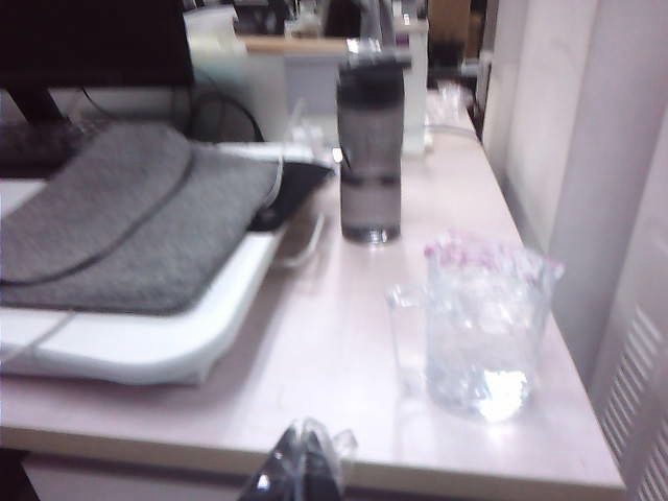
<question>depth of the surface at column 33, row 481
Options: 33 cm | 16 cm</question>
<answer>33 cm</answer>
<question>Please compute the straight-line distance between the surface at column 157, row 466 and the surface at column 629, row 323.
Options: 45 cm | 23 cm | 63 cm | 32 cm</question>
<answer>45 cm</answer>
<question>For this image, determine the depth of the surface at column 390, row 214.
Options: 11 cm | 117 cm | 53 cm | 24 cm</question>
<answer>53 cm</answer>
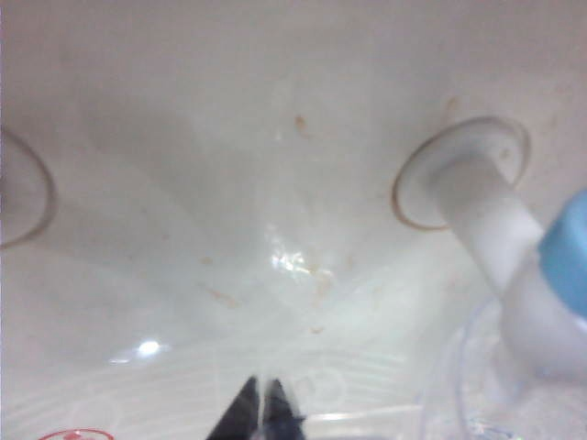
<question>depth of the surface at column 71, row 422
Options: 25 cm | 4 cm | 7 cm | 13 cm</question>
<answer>13 cm</answer>
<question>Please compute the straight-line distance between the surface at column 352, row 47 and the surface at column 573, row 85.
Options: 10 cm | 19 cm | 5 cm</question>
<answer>5 cm</answer>
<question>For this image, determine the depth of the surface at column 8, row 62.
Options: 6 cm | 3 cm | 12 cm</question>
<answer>6 cm</answer>
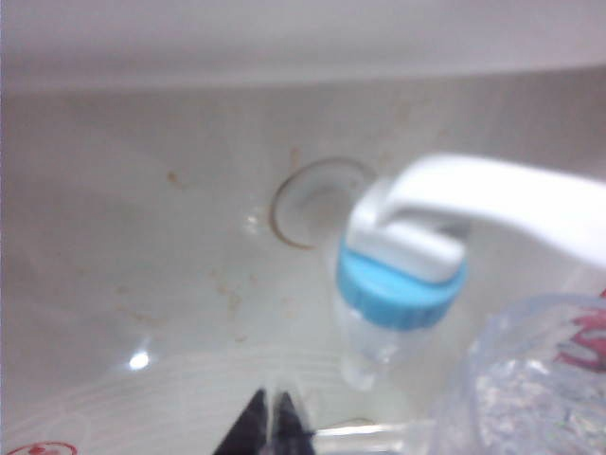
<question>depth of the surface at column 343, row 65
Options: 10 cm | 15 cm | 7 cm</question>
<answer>10 cm</answer>
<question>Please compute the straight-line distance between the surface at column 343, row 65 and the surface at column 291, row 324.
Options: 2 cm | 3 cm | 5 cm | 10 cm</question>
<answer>10 cm</answer>
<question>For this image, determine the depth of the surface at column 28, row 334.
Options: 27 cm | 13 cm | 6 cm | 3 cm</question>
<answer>13 cm</answer>
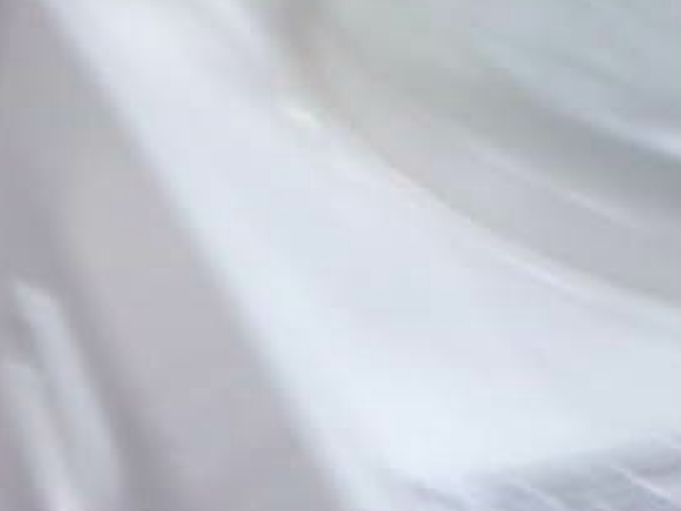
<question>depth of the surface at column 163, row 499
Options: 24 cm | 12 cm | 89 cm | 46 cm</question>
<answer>24 cm</answer>
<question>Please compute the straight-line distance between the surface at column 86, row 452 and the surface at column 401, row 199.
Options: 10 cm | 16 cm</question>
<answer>10 cm</answer>
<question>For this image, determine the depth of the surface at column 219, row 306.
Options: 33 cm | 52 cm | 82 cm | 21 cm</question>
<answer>21 cm</answer>
